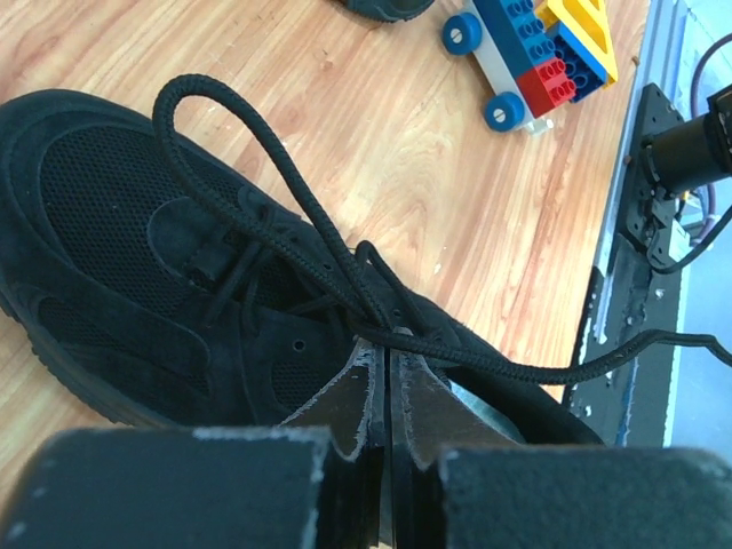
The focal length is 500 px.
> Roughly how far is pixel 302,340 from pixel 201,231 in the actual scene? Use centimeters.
5.1
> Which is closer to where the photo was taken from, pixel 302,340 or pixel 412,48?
pixel 302,340
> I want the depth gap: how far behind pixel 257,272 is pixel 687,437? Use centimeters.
24.9
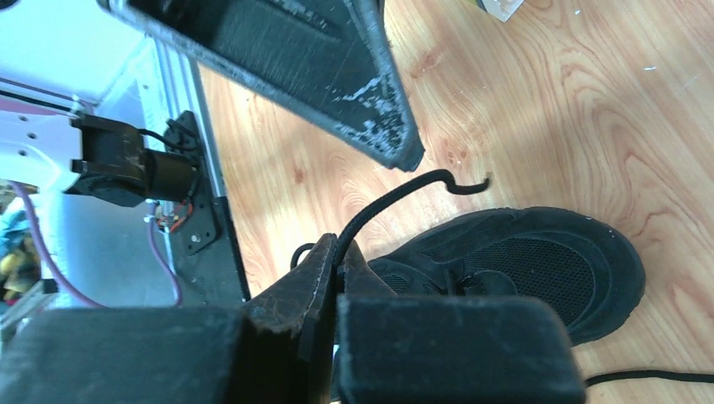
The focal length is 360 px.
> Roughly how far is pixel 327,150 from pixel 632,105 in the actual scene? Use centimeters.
25.2
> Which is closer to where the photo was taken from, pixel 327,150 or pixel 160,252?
pixel 327,150
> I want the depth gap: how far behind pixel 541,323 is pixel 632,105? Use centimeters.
20.3
